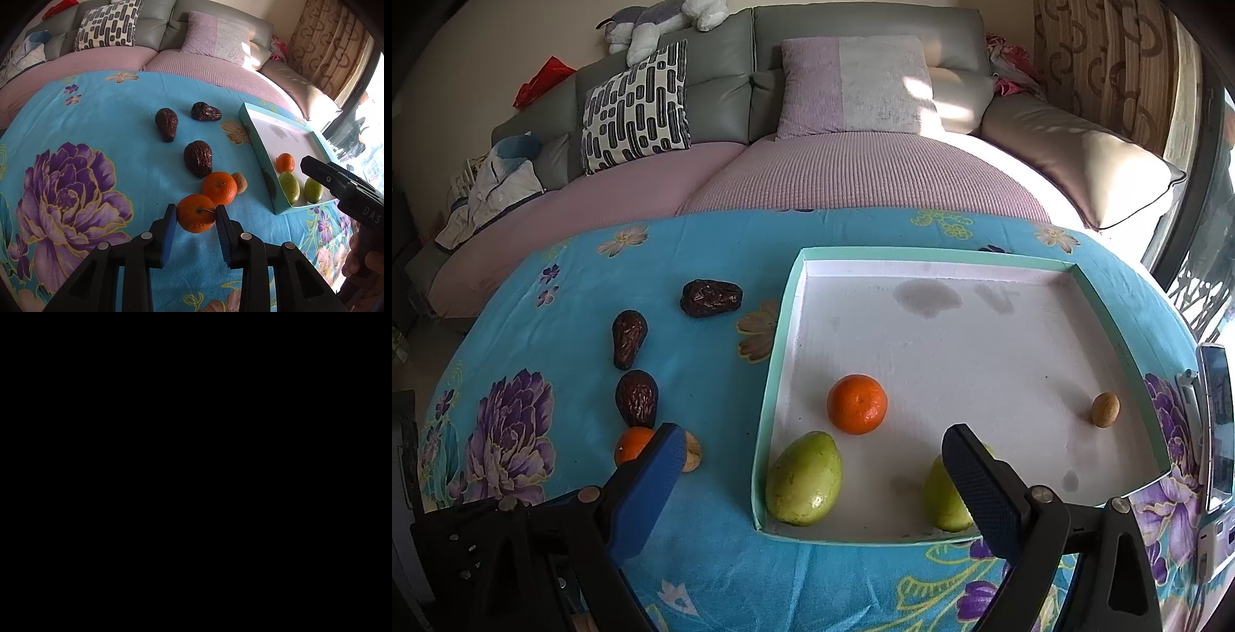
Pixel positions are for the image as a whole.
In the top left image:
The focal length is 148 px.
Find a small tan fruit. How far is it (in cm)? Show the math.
Location: (240, 182)
Edge pixels: (237, 172), (243, 192)
Apparent span = √((243 - 237)² + (192 - 172)²) = 21 px
Real span ≈ 2.6 cm
Distance = focal length × real span / apparent span = 148 × 2.6 / 21 = 18.3 cm
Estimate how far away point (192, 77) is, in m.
0.392
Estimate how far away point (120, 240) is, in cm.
11.5
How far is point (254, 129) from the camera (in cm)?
23.1
